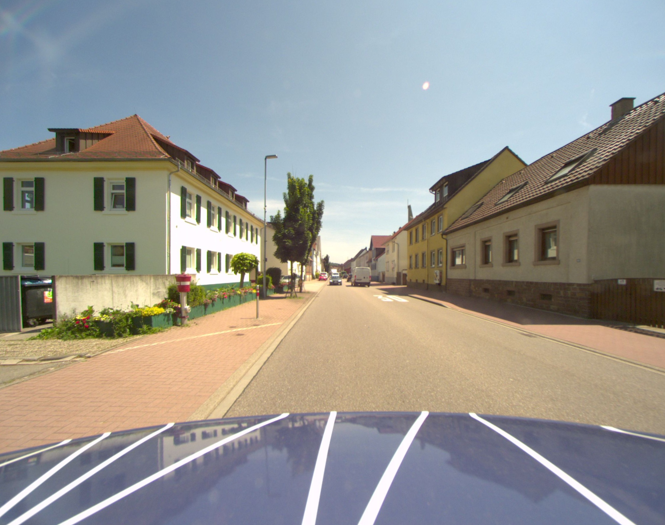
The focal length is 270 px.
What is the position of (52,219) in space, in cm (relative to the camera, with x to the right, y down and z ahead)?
(-1555, -235, 1528)

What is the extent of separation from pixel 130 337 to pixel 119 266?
1173cm

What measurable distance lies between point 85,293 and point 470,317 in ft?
42.0

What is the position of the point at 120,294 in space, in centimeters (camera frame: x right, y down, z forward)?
(-697, 106, 891)

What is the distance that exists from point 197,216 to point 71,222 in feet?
20.8

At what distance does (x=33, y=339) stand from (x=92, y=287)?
1761 mm

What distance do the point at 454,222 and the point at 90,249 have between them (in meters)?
23.4

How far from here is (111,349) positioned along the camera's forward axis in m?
5.71

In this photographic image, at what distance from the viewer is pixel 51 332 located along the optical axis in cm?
744

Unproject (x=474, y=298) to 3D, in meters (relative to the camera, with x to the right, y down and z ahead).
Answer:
(8.68, 2.20, 16.41)

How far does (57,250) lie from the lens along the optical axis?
1521 cm

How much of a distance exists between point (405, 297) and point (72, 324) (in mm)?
17276

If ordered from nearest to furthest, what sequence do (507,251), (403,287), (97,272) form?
(507,251) → (97,272) → (403,287)

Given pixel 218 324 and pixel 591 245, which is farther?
pixel 591 245

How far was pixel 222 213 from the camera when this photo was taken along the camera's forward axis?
22375 millimetres

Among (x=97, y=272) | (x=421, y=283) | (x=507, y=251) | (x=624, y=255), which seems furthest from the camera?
(x=421, y=283)

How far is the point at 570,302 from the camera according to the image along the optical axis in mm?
9705

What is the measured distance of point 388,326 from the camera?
835 centimetres

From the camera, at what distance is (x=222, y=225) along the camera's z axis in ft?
73.2

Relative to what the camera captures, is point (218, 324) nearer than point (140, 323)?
No

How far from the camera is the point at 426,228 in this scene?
25518mm

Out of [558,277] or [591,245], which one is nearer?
[591,245]

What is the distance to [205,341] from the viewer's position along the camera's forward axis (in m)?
6.39
